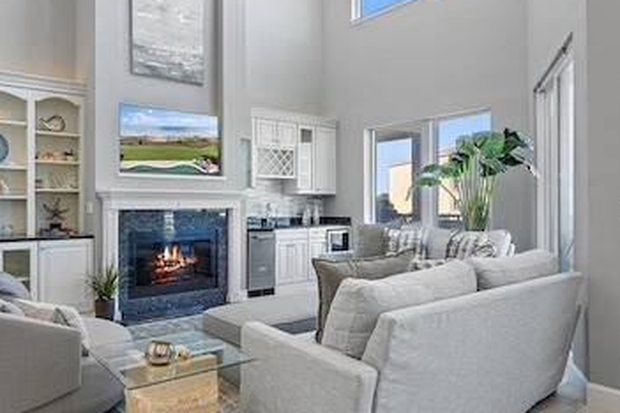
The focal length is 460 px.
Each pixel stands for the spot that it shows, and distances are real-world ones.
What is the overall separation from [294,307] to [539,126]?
3.45m

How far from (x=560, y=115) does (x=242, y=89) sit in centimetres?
348

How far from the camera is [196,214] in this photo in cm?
546

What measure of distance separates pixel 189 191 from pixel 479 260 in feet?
11.6

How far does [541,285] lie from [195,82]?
4325mm

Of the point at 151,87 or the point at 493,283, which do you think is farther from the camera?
the point at 151,87

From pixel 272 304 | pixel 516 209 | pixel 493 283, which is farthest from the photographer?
pixel 516 209

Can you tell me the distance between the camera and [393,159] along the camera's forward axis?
697 cm

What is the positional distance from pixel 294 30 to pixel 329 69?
2.77 ft

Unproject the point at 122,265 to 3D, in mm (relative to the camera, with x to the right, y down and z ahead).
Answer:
(-2049, 643, 4808)

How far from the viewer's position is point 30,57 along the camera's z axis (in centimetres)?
494

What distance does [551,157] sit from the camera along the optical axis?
4.74m

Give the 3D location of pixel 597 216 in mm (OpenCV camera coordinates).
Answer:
(1741, 62, 3131)

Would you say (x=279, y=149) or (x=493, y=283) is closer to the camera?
(x=493, y=283)

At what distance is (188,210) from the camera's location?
5359 millimetres

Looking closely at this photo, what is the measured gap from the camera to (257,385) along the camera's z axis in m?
2.30

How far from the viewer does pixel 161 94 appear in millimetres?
5264

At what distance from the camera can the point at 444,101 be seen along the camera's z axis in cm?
619

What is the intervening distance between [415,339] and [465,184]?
13.1ft

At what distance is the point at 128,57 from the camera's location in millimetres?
5002

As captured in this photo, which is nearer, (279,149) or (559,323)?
(559,323)

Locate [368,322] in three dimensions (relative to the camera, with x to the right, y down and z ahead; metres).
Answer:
(0.23, 0.49, 2.02)

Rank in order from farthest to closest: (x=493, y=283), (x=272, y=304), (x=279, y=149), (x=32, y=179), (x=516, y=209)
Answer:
(x=279, y=149) > (x=516, y=209) > (x=32, y=179) > (x=272, y=304) > (x=493, y=283)
